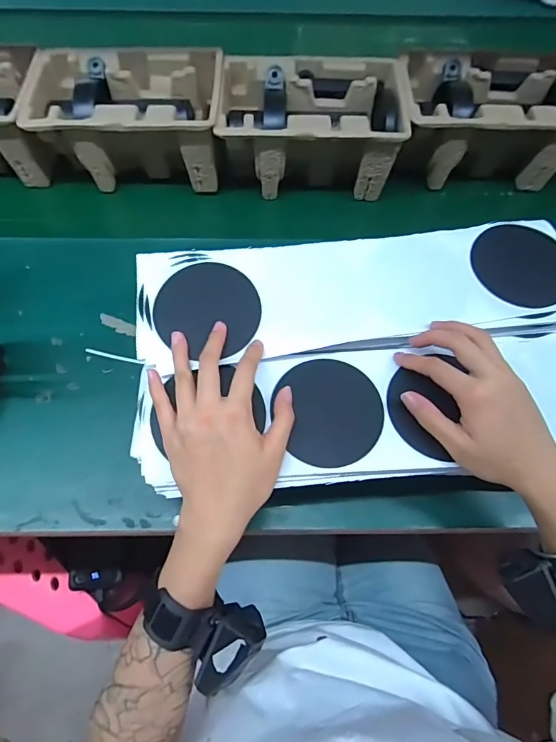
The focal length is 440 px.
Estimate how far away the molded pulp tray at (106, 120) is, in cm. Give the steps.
Edges: (16, 120), (216, 120)
Actual size ≈ 25.6 cm
Size in the image = 216 - 16 = 200 px
Distance = focal length × actual size / size in the image = 440 × 25.6 / 200 = 56.3 cm
